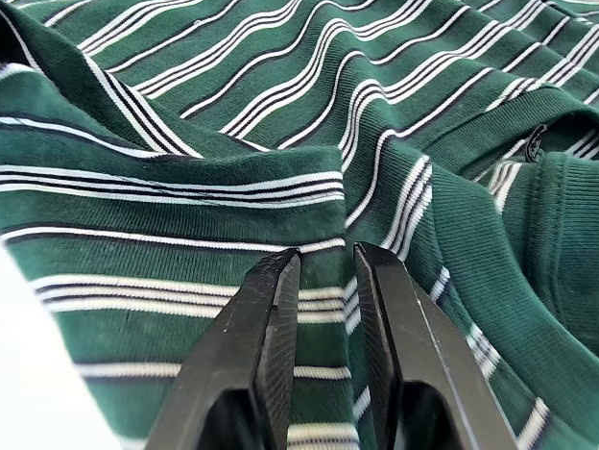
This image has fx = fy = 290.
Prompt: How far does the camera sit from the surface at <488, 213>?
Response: 95 mm

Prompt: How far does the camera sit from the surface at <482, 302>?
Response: 89 mm

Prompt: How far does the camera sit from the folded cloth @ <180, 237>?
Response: 107 mm

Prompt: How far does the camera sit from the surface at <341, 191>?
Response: 106 mm

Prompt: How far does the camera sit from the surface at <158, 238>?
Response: 106 mm

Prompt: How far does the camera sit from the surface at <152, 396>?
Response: 83 mm

